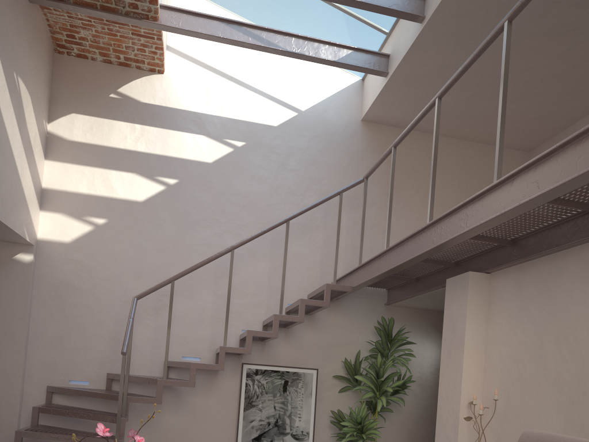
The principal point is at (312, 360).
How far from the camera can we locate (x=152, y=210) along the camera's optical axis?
5.87 meters

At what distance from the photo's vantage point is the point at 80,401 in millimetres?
5687

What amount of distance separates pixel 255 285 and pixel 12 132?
2738mm

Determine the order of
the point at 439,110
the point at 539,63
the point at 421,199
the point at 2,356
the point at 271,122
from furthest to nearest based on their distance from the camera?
the point at 421,199
the point at 271,122
the point at 2,356
the point at 539,63
the point at 439,110

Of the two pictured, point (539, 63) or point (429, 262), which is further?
point (539, 63)

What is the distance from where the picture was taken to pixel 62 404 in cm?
565

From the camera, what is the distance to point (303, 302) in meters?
5.29

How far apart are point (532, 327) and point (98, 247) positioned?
179 inches

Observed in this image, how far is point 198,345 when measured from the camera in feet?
19.6

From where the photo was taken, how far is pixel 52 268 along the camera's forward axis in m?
5.64

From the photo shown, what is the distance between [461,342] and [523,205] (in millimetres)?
1723

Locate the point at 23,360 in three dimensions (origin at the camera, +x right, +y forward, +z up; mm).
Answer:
(-3037, 5493, -2)

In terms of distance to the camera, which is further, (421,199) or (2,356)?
(421,199)

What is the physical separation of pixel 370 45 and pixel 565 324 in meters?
4.23

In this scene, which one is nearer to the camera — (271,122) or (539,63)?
(539,63)

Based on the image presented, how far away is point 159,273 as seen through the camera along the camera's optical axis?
5.88 meters

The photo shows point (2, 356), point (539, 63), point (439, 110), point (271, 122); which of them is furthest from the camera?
point (271, 122)

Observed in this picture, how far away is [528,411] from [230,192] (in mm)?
4163

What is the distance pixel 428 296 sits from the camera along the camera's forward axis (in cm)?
554

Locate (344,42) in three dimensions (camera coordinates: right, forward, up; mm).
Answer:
(369, 5888, 3590)

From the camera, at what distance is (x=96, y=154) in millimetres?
5744

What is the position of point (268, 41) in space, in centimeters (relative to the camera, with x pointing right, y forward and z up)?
(-44, 524, 321)

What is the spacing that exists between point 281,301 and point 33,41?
342 cm
